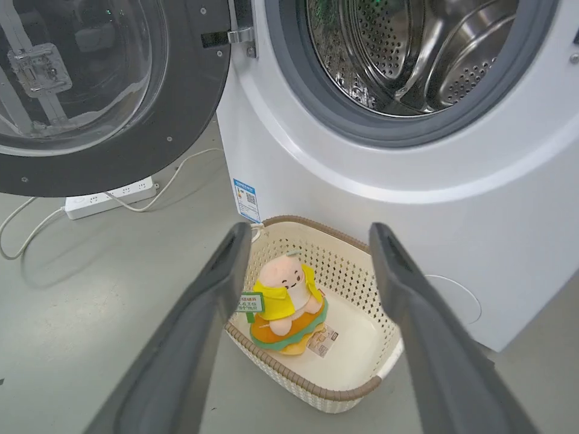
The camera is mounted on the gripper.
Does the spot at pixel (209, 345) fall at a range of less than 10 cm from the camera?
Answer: yes
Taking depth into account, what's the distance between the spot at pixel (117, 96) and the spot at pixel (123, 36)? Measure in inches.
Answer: 3.1 in
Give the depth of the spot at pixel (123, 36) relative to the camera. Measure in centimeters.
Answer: 36.9 cm
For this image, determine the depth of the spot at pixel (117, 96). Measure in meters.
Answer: 0.409 m
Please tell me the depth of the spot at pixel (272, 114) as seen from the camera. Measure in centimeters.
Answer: 51.3 cm
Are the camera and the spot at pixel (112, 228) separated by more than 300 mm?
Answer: yes
